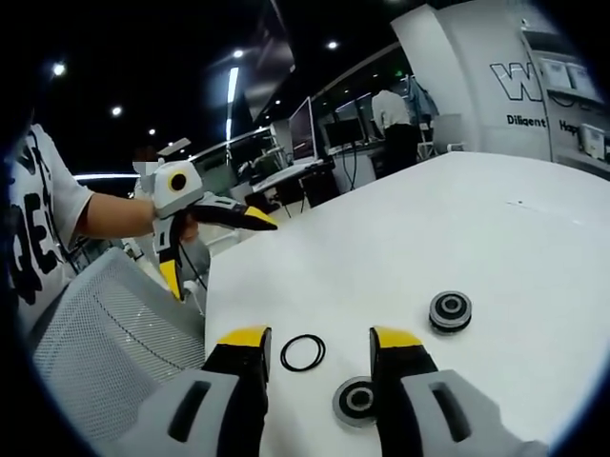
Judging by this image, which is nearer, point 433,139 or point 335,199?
point 335,199

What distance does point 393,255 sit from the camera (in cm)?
26.9

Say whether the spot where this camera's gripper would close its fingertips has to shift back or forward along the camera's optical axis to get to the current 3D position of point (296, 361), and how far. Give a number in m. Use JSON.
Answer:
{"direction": "forward", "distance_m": 0.041}

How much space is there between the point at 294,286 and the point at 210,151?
5335mm

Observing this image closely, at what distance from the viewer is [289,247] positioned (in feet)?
1.34

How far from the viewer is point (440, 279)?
0.638 feet

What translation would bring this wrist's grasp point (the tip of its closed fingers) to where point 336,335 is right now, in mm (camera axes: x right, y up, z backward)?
(19, -39, -57)

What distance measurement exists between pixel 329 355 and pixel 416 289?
0.385 ft

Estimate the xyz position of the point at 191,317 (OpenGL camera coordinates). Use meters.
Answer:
(-0.192, -0.130, -0.255)

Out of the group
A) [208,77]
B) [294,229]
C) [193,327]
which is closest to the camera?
[193,327]

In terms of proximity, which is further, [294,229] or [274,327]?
[294,229]

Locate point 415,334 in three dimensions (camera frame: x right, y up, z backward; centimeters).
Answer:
(9.2, -9.1, -15.0)

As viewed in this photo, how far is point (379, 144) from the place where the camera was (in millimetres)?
2058

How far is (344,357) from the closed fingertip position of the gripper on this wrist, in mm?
63

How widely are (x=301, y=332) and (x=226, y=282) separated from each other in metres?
0.22

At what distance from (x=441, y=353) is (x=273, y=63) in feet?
2.65

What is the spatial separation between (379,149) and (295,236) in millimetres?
1887

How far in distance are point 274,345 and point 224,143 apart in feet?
17.63

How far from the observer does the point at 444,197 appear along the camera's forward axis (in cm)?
38.0

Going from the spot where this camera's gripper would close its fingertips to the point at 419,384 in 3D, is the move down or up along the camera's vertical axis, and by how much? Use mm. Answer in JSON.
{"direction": "up", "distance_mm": 16}

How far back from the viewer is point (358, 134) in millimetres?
2638

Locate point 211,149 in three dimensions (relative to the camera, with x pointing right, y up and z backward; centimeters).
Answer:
(-262.3, 219.7, -437.1)

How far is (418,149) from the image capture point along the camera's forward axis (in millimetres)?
1929

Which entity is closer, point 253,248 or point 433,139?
point 253,248

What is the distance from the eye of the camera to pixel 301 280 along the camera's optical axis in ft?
0.95

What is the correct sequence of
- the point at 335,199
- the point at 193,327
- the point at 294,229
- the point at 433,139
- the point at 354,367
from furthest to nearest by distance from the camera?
the point at 433,139 > the point at 335,199 > the point at 294,229 > the point at 193,327 > the point at 354,367

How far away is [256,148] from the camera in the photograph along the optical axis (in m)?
4.54
